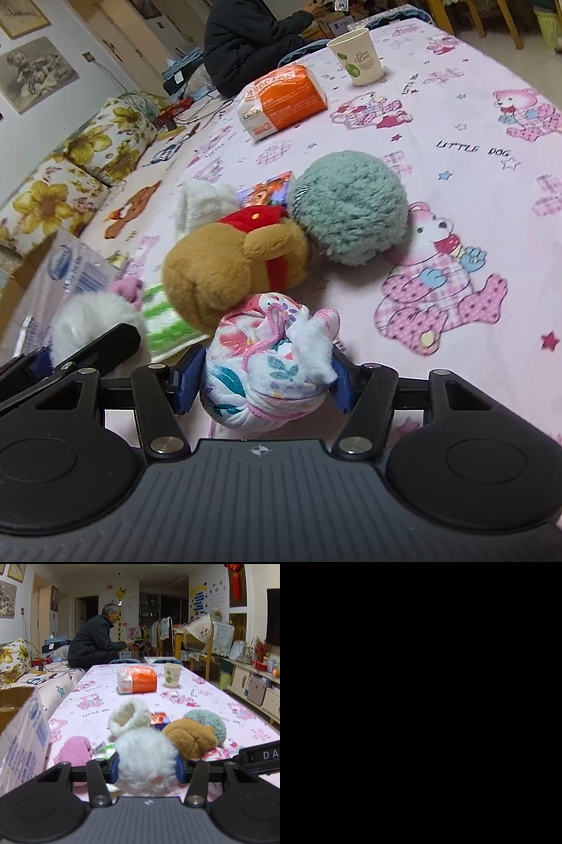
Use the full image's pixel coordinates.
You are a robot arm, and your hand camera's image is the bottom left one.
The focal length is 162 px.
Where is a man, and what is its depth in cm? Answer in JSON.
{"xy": [97, 636], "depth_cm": 110.6}
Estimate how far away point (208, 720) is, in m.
0.223
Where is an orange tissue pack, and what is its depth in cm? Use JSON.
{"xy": [137, 679], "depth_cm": 42.0}
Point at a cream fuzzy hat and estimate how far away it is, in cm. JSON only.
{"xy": [128, 715], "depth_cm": 24.4}
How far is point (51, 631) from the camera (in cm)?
197.2
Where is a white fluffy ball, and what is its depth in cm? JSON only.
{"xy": [146, 757], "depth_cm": 11.1}
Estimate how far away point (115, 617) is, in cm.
117.8
